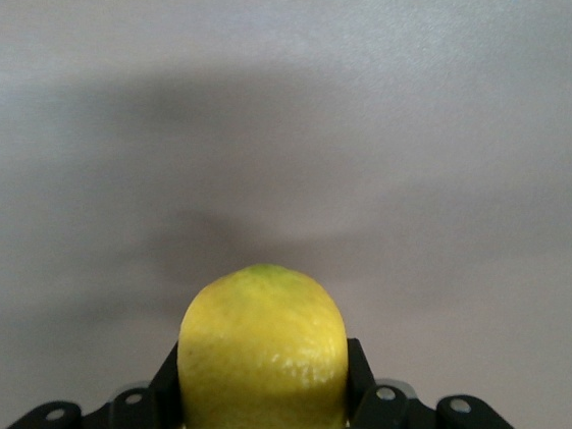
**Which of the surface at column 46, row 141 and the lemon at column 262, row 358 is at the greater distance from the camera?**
the surface at column 46, row 141

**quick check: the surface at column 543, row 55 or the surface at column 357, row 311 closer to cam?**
The surface at column 543, row 55 is nearer the lens.

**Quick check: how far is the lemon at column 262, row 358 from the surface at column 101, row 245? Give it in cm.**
I'd say 15.2 centimeters.

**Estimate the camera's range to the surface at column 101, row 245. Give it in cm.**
The depth is 23.4 centimeters.

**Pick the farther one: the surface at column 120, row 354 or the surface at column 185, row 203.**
Probably the surface at column 120, row 354.

